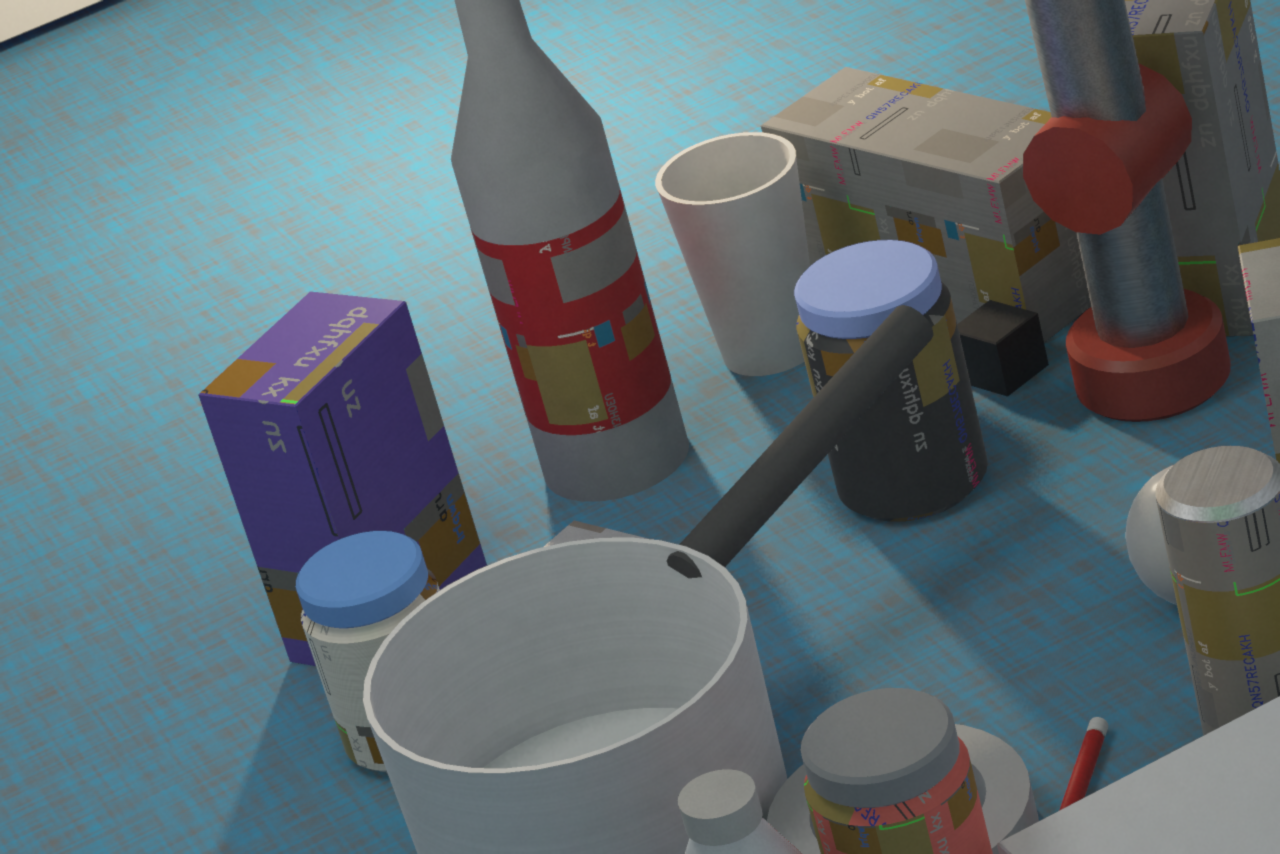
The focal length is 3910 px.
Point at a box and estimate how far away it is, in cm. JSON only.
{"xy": [933, 189], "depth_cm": 197.3}
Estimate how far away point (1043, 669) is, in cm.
174.7
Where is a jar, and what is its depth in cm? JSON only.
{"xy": [891, 778], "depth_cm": 148.2}
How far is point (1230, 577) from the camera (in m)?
1.59
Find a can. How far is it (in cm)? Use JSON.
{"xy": [1226, 575], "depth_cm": 159.4}
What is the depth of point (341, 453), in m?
1.82
